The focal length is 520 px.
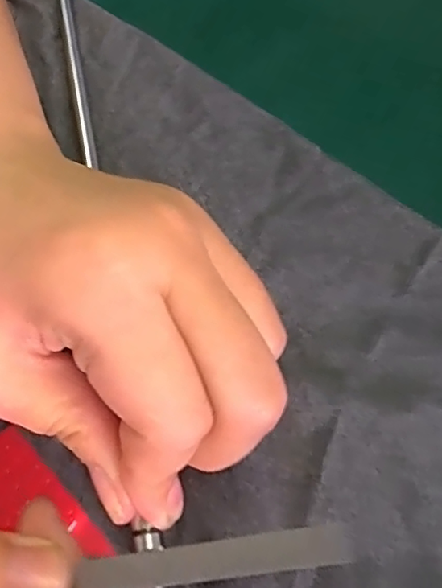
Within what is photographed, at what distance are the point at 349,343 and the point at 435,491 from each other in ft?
0.130

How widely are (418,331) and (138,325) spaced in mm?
100

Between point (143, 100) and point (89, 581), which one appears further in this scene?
point (143, 100)

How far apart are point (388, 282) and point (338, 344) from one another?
28 millimetres

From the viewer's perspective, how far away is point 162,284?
4.68 inches

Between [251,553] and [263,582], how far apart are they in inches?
0.49

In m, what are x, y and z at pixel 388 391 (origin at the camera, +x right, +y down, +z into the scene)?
(0.045, 0.023, 0.174)

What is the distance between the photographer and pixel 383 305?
0.607 ft

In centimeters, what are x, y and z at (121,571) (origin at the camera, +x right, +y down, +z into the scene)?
(-2.7, 6.3, 14.9)

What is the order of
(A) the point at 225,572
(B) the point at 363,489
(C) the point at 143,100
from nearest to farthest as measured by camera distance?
1. (A) the point at 225,572
2. (B) the point at 363,489
3. (C) the point at 143,100

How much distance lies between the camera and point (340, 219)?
0.630ft

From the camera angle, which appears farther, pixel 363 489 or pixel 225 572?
pixel 363 489

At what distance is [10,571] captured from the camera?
14.3 cm

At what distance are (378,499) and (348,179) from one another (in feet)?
0.319

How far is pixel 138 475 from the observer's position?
13.6 centimetres

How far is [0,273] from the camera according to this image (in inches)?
4.72

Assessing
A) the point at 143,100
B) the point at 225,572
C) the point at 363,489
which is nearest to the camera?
the point at 225,572

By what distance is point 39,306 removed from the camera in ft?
0.376

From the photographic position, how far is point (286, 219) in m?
0.192

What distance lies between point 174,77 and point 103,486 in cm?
15.5

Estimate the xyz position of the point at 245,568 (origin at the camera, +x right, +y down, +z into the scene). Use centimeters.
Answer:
(0.3, 5.7, 14.2)

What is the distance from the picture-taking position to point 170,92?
210 millimetres
